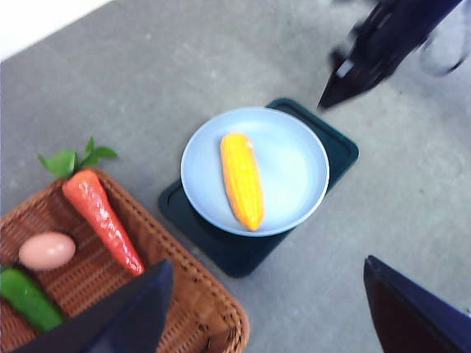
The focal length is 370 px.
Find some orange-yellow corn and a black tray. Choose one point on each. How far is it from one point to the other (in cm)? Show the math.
Orange-yellow corn: at (243, 180), depth ≈ 49.1 cm
Black tray: at (240, 256), depth ≈ 47.4 cm
Offset in the image plane ≈ 9.6 cm
Depth offset = 49.1 - 47.4 = 1.7 cm
Total distance = sqrt(offset in the image plane^2 + depth offset^2) = sqrt(9.6^2 + 1.7^2) = 9.7 cm
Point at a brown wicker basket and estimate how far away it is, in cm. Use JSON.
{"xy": [100, 289], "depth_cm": 44.0}
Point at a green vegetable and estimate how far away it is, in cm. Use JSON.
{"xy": [29, 299], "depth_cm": 40.4}
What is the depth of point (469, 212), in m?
0.523
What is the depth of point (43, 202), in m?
0.446
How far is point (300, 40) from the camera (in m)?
0.688
